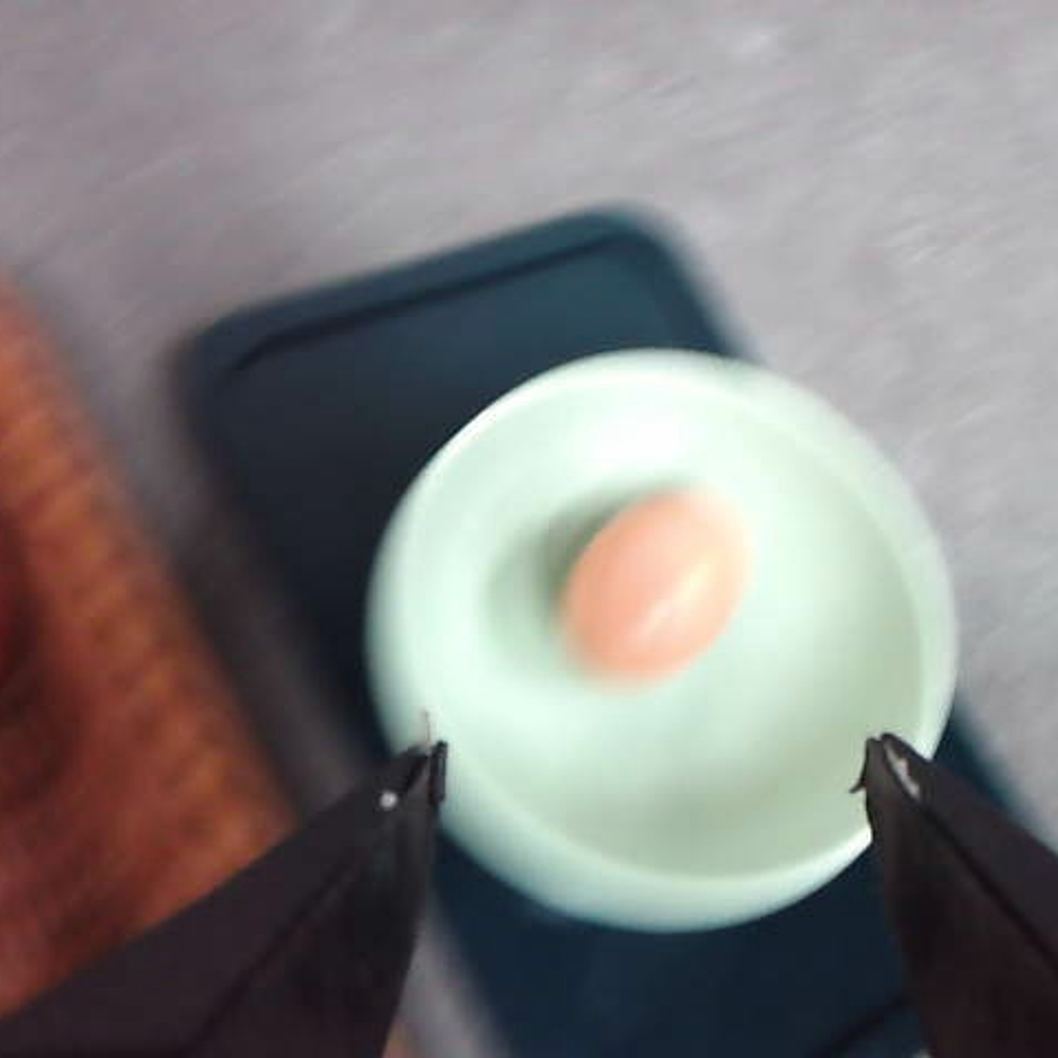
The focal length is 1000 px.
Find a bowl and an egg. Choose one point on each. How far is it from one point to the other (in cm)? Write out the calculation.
Bowl: pixel (677, 803), depth: about 26.6 cm
Egg: pixel (653, 589), depth: about 28.2 cm
Difference in the image plane: about 5.6 cm
Depth difference = 28.2 - 26.6 = 1.6 cm
Total distance = sqrt(difference in the image plane^2 + depth difference^2) = sqrt(5.6^2 + 1.6^2) = 5.8 cm
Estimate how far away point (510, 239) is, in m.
0.33
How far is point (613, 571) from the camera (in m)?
0.28
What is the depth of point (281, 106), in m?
0.33
